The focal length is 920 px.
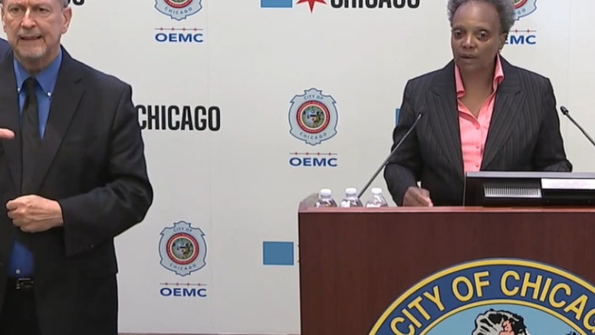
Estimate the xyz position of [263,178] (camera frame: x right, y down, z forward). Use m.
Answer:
(-0.13, 0.04, 3.60)

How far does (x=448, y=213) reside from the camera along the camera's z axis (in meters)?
1.91

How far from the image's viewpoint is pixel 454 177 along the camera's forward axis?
8.22ft

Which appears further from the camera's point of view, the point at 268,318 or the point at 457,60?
the point at 268,318

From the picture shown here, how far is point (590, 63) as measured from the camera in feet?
11.3

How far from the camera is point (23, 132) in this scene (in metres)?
2.11

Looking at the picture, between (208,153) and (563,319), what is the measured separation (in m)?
1.96

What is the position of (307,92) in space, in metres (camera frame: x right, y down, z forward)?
(0.04, -0.29, 3.54)

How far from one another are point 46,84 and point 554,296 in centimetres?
124

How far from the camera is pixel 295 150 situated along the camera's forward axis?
358 cm

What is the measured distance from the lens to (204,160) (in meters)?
3.61

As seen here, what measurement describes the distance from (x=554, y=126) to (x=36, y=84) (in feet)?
4.60

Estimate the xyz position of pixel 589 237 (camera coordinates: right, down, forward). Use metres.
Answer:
(0.59, 0.14, 1.89)

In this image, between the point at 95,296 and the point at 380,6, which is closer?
the point at 95,296

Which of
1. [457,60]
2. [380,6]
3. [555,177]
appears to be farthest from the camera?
[380,6]

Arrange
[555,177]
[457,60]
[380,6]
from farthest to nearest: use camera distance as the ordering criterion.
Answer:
1. [380,6]
2. [457,60]
3. [555,177]

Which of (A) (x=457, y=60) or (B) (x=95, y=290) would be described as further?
(A) (x=457, y=60)

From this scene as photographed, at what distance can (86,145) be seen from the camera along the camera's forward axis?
6.99ft

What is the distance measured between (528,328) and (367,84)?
176cm

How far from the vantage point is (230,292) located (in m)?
3.70

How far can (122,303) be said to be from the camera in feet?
12.2

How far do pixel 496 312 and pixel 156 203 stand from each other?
79.1 inches

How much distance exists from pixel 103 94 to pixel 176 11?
4.62 feet
